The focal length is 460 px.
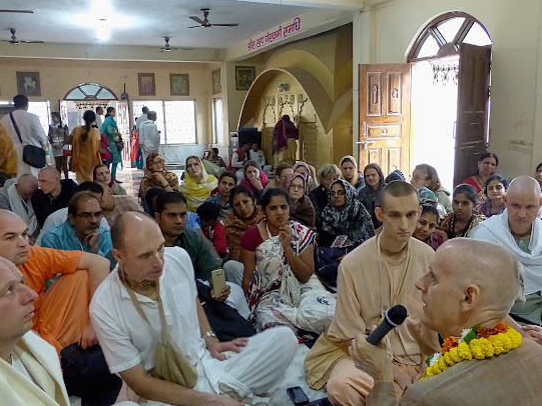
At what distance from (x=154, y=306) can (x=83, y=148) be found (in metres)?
6.97

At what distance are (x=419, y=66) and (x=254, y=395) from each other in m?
6.84

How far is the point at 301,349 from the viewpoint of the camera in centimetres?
319

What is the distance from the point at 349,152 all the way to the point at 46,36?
27.6 feet

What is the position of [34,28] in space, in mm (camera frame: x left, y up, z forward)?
(5616, 4156, 10873)

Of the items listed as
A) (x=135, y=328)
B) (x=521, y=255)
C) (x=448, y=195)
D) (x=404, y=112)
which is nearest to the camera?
(x=135, y=328)

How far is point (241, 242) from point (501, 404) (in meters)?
2.58

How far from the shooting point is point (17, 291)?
143cm

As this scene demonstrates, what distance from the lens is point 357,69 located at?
329 inches

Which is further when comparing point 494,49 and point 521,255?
point 494,49

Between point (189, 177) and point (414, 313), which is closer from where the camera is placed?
point (414, 313)

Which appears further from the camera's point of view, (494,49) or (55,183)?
(494,49)

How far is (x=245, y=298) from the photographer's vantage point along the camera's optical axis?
3.67m

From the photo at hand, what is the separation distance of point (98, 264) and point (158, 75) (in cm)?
1428

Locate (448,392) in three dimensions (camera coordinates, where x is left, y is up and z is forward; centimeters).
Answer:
(-45, -48, 115)

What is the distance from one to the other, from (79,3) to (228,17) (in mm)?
3060

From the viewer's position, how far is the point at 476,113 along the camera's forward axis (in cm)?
606

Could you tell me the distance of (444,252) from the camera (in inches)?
53.1

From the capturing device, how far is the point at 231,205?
179 inches

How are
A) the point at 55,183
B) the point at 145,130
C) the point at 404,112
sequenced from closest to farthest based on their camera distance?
the point at 55,183
the point at 404,112
the point at 145,130

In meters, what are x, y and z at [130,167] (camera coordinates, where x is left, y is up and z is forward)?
(4.92, 1.25, 16.05)

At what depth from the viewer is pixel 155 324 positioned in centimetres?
220

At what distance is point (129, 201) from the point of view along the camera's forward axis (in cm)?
457
